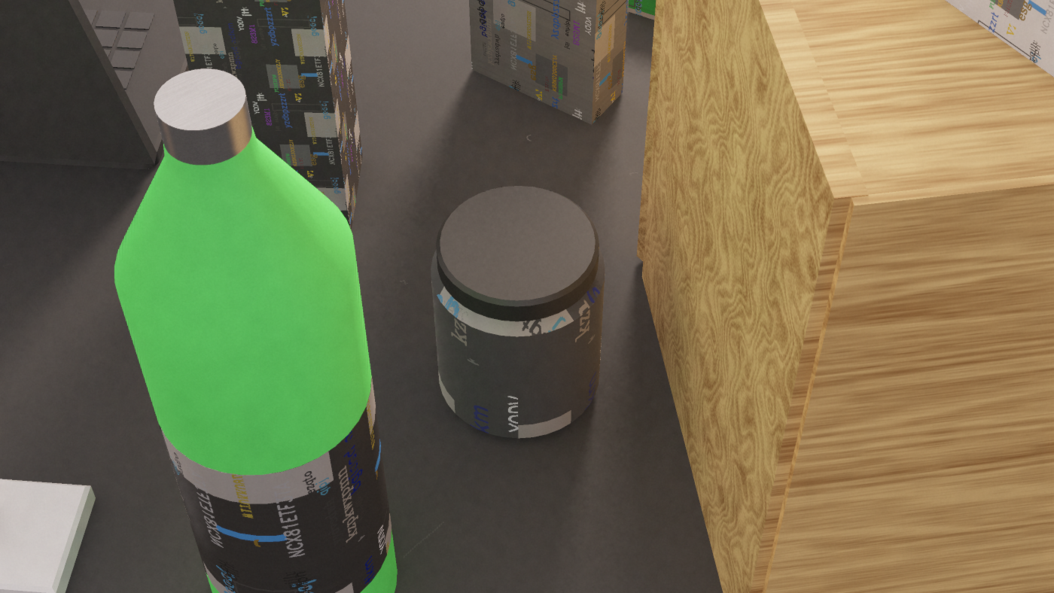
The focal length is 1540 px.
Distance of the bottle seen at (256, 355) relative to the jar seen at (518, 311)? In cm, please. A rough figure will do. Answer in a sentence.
The distance from the jar seen at (518, 311) to the bottle seen at (256, 355) is 20 centimeters.
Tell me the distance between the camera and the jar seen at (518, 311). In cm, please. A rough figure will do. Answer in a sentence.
From the lens, the jar seen at (518, 311) is about 72 centimeters away.
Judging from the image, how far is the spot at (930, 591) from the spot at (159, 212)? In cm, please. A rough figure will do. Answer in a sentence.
A straight line from the spot at (930, 591) to the spot at (159, 212) would be 39 centimeters long.
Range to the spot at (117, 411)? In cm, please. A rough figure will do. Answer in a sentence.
The estimated depth of the spot at (117, 411) from the camera is 81 centimeters.
